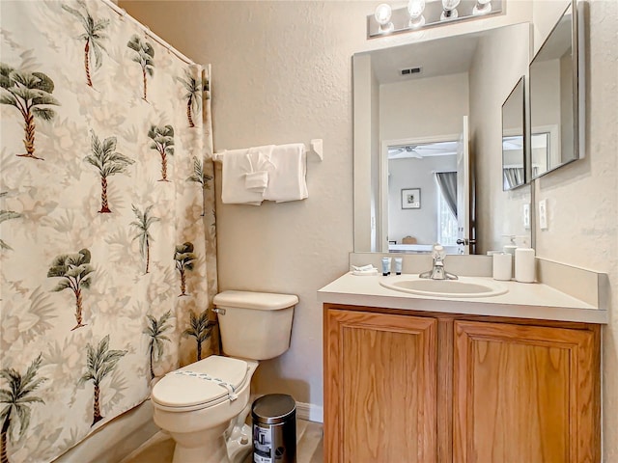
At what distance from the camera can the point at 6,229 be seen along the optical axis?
1045 mm

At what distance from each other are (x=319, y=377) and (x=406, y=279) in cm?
80

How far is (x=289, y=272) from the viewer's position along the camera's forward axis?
1856 millimetres

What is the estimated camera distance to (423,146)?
1628 millimetres

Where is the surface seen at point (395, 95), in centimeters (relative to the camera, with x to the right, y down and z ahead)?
(46, -72, 167)

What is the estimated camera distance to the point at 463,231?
1593 mm

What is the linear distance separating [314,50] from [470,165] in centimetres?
106

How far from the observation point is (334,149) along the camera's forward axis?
175 cm

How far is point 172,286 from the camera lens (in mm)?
1703

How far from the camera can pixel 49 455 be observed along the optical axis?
1.16m

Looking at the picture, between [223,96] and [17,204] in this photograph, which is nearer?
[17,204]

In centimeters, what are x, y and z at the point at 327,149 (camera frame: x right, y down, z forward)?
(10, -46, 176)

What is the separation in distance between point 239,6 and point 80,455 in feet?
8.02

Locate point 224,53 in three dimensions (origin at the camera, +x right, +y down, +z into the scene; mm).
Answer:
(-526, -1110, 1965)

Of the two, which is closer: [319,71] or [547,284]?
[547,284]

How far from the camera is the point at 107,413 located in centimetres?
137

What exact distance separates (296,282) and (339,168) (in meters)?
0.69

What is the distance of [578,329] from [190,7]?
2581 mm

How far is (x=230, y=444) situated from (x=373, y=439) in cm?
84

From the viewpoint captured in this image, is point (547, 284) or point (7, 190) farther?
point (547, 284)

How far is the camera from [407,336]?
112cm

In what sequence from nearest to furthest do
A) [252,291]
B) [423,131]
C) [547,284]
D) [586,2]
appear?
1. [586,2]
2. [547,284]
3. [423,131]
4. [252,291]

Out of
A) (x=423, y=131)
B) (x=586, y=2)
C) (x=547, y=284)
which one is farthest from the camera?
(x=423, y=131)
